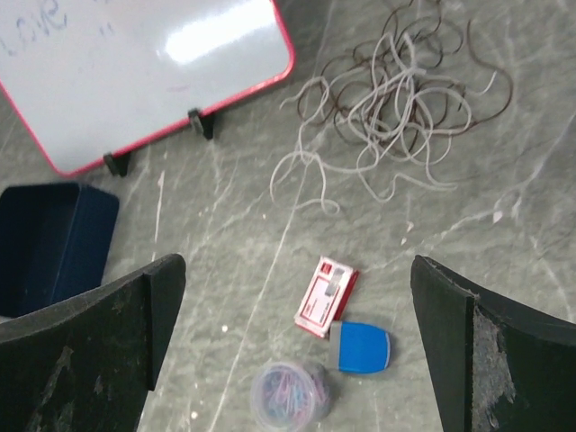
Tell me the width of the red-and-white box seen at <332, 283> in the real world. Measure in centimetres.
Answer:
3.9 centimetres
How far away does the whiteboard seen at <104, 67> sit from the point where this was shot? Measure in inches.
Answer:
19.4 inches
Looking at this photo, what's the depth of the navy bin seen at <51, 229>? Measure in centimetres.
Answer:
59.8 centimetres
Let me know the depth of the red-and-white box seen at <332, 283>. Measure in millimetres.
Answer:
376 millimetres
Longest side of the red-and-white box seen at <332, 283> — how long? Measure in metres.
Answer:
0.071 metres
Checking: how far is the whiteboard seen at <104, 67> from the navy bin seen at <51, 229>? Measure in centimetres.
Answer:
27.2 centimetres
